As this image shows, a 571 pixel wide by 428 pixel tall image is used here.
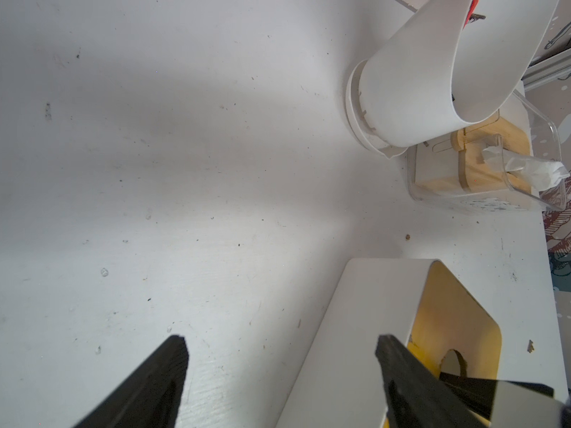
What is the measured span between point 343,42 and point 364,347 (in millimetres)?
326

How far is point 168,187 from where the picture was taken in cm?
19.4

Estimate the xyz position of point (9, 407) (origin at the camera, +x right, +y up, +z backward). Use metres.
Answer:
(-0.163, -0.107, -0.142)

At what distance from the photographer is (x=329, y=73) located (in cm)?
29.1

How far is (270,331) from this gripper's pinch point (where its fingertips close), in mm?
138

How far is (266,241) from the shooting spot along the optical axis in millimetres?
230

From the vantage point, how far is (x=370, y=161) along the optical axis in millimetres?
308

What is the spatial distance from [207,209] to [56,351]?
12.9cm

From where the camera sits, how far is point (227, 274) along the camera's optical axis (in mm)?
209

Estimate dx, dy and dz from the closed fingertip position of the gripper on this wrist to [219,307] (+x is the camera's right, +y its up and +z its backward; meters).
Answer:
(-0.055, -0.025, -0.107)

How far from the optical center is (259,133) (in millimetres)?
237

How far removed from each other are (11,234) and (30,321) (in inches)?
2.07

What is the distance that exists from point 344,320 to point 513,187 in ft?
0.722

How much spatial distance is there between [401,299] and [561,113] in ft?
2.530

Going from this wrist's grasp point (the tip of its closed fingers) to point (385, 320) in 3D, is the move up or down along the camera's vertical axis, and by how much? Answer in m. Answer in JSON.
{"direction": "down", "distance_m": 0.030}

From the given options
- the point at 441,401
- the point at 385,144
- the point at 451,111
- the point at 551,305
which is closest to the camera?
the point at 441,401

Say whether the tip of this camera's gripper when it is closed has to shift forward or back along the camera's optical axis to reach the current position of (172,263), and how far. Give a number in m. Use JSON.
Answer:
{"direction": "forward", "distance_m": 0.094}

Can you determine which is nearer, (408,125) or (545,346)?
(408,125)

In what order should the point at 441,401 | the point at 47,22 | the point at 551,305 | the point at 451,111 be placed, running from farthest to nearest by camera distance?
the point at 551,305, the point at 451,111, the point at 47,22, the point at 441,401

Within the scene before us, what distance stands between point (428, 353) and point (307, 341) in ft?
0.345

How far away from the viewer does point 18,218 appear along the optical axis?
0.151 meters

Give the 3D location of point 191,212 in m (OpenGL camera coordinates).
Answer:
(-0.079, 0.002, -0.200)

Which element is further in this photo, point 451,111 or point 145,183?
point 451,111

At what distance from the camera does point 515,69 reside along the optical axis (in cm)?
23.3

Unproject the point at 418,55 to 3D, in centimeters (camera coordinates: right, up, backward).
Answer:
(11.5, 12.9, -20.7)

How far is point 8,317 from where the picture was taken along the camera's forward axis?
145 millimetres

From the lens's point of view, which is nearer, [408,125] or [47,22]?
[47,22]
